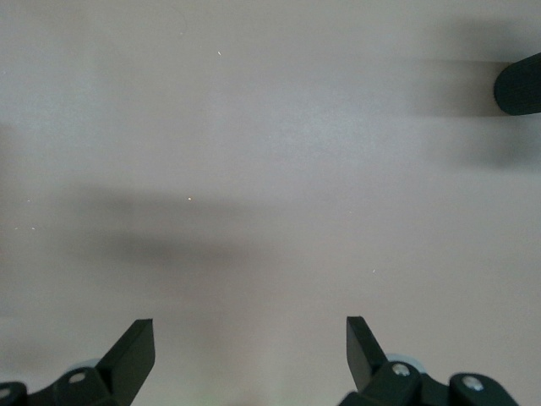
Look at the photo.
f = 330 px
Query: I'd like the distance from the camera to pixel (505, 363). Report lengths in millimeters. Spell it out.
Result: six hundred seventy-four millimetres
Query: How far off is pixel (83, 339) from whoever took this picture, in millimeters? Spell it out.
Result: six hundred seventy-three millimetres
Query: Estimate how far from the lens pixel (341, 110) is. Report lengths in millimeters. Spell it out.
Result: six hundred two millimetres
Query: How much distance separates the camera from pixel (157, 166), in millimeters? Spell it out.
Result: six hundred nineteen millimetres
Query: Give me the depth of pixel (393, 18). Report lengths in millimeters. Spell it out.
Result: five hundred seventy-seven millimetres
Query: Determine whether pixel (4, 211) is positioned at a distance of less than 340 millimetres from the camera. True or false?
Result: false
